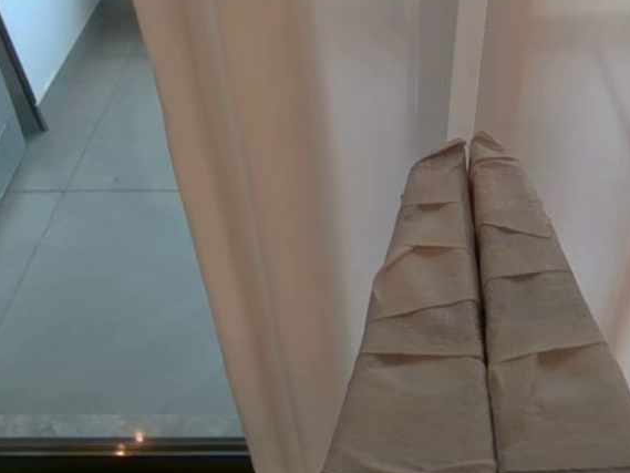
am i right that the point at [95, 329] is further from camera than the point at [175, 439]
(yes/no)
yes
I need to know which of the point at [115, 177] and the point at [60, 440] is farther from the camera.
the point at [115, 177]
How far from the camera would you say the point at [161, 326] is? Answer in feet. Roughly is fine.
~5 feet
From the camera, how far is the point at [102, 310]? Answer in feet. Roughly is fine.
~5 feet
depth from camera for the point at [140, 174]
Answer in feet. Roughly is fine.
~5 feet
